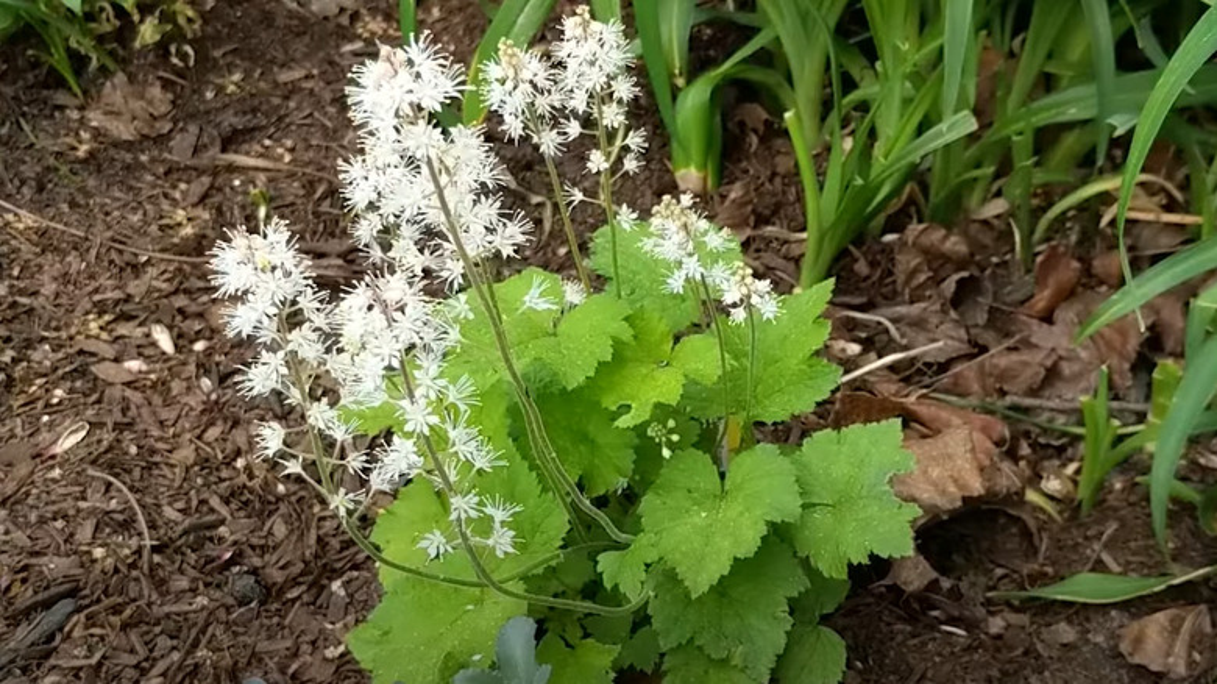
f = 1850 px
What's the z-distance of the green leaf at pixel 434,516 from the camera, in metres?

Estimated at 0.66m.

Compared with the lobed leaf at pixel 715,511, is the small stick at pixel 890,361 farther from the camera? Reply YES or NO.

YES.

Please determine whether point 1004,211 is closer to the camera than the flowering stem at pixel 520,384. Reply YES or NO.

NO.

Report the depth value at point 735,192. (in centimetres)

Roughly 89cm from the viewpoint.

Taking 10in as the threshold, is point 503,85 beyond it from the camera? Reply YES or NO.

YES.

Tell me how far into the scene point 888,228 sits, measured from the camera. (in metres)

Somewhere near 0.87m.

